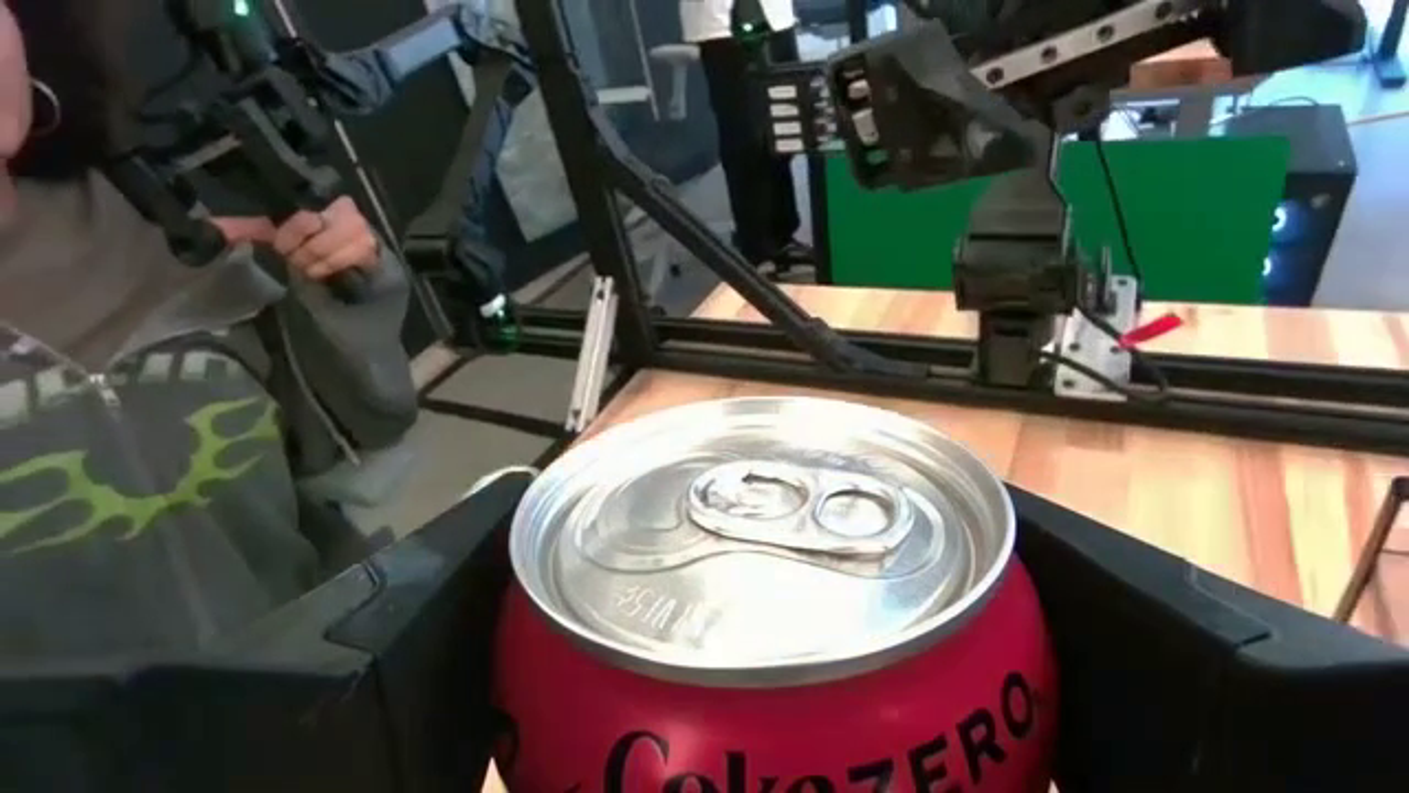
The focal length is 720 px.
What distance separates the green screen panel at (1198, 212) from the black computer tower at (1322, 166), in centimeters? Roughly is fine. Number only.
45
